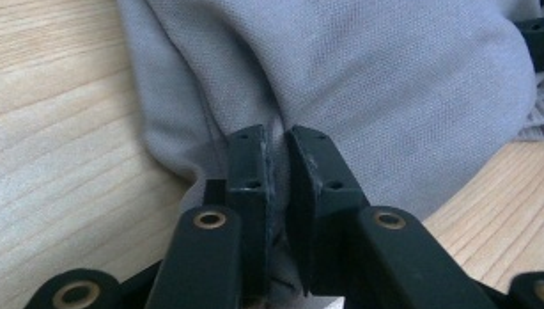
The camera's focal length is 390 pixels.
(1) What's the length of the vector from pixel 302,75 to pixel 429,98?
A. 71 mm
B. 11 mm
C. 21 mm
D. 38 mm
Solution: D
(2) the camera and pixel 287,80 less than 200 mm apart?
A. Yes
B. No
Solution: A
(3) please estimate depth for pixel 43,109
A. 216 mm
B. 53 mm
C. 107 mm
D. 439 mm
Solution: C
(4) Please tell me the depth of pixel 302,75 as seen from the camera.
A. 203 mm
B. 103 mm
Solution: B
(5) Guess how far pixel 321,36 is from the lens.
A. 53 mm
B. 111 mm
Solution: B
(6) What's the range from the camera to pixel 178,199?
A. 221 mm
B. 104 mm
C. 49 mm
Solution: B
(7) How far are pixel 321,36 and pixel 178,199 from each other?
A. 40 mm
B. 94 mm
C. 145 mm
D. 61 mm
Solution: D
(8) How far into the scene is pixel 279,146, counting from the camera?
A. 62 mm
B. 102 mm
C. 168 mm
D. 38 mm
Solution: B
